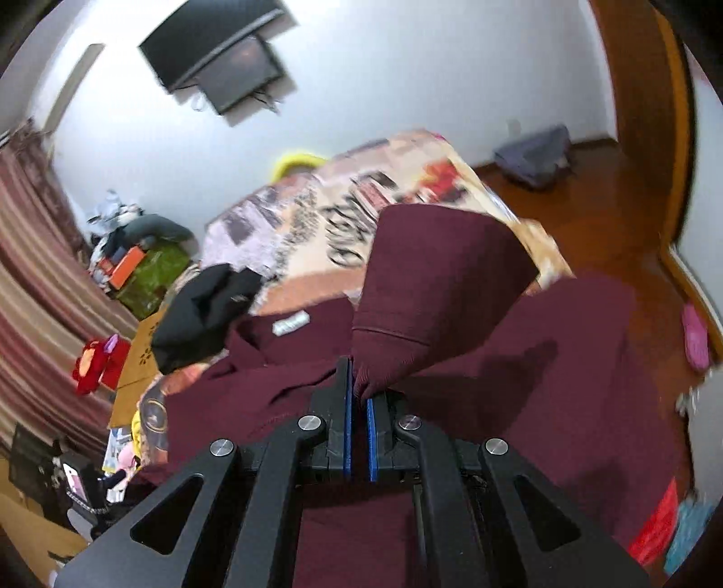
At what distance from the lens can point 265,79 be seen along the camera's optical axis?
0.958 metres

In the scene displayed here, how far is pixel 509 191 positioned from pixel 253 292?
131.9 cm

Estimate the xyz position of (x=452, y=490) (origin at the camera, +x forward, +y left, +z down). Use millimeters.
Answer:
(50, -23, 44)

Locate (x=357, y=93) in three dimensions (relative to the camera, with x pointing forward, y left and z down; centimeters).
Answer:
(110.1, -2.6, -101.8)

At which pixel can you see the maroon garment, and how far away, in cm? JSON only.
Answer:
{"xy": [433, 289], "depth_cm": 10.0}

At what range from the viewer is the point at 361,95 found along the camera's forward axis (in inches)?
43.78

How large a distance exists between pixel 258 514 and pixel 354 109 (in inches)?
59.29

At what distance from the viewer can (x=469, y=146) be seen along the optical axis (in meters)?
1.293

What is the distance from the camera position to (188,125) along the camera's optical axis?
44.33 inches

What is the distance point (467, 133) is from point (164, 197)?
6.176ft

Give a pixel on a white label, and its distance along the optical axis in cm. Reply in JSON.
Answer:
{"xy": [291, 324], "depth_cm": 38.7}

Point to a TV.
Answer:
(202, 36)

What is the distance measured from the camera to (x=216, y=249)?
69.8 cm

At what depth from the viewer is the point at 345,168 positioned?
670mm

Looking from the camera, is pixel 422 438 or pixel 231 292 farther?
pixel 231 292

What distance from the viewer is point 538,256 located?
29.1 cm

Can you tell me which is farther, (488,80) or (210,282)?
(488,80)

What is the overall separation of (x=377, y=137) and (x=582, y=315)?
1405 mm

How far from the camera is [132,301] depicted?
1439mm

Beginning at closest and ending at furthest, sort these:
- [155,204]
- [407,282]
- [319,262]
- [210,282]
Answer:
[407,282] → [319,262] → [210,282] → [155,204]
